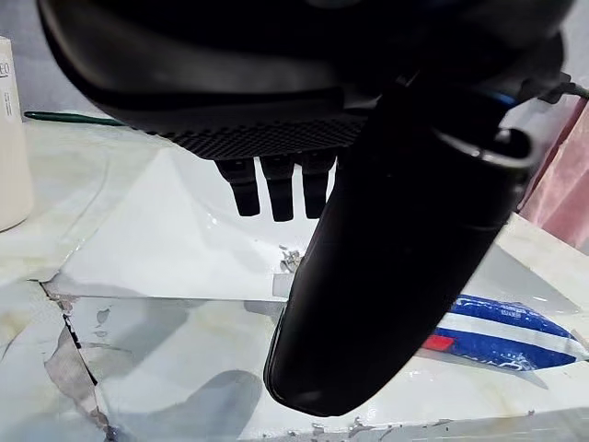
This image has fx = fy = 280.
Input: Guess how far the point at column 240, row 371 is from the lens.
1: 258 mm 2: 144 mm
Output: 2: 144 mm
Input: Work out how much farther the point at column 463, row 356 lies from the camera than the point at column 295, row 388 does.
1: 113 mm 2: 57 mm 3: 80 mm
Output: 1: 113 mm
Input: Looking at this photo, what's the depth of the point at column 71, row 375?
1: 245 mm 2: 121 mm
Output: 2: 121 mm
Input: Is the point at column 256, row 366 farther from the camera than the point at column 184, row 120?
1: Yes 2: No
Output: 1: Yes
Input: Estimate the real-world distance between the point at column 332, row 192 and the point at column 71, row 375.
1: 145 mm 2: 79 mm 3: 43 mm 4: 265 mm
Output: 1: 145 mm
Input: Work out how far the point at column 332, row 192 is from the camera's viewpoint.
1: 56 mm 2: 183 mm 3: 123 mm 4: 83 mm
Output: 1: 56 mm
